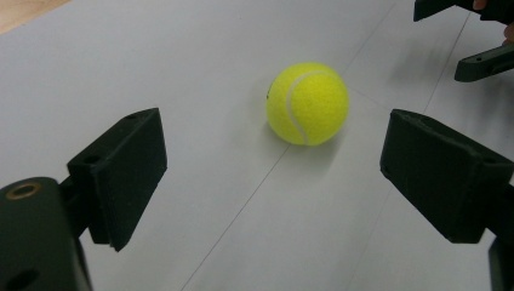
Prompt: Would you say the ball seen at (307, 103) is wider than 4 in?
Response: no

